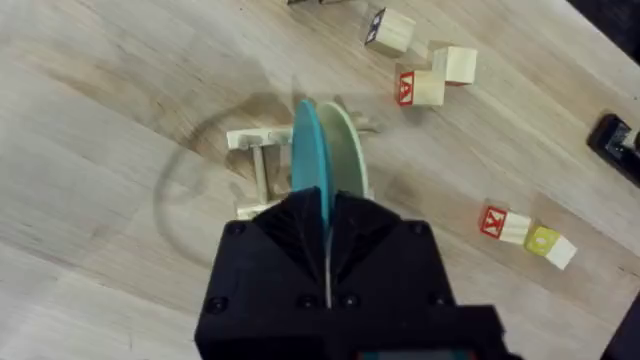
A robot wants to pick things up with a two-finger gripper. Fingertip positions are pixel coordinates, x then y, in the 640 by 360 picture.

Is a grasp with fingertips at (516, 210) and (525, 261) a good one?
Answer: No

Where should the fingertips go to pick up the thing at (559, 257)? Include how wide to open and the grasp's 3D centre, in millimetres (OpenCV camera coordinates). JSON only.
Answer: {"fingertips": [[530, 261], [555, 226]], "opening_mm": 48, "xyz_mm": [244, 78, 408]}

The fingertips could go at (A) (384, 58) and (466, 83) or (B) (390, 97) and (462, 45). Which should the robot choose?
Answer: B

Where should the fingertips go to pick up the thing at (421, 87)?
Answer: [[408, 118], [452, 39]]

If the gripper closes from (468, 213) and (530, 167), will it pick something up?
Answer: No

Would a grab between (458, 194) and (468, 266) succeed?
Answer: No

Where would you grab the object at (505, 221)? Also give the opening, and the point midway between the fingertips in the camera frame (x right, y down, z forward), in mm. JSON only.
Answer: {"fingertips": [[469, 248], [527, 196]], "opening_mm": 85, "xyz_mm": [186, 51, 390]}

